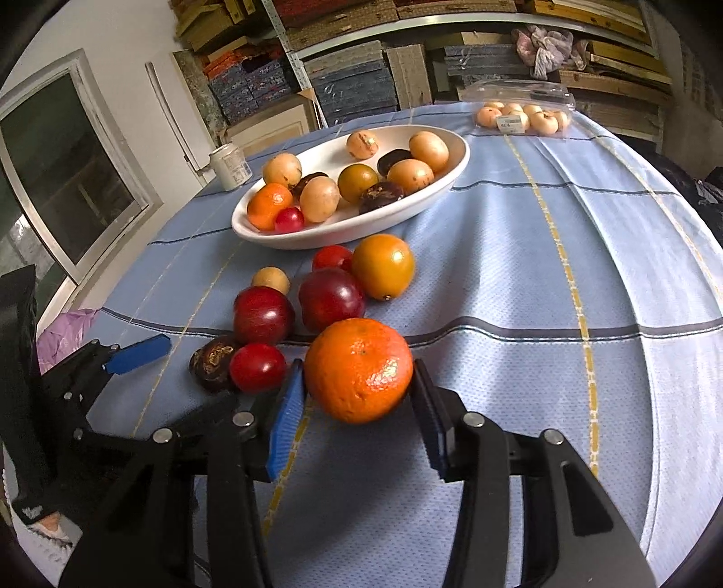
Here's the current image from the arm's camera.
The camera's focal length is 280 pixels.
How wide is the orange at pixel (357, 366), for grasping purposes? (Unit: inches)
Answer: 1.7in.
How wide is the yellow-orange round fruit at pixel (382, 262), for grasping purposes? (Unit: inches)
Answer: 1.4in.
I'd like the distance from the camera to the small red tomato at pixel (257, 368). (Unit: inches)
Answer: 5.5in.
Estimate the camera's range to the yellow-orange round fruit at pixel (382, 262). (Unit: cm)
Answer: 15.4cm.
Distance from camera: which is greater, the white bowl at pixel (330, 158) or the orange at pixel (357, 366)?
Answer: The white bowl.
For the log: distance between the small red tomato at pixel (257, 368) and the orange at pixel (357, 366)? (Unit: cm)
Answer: 6.6cm.
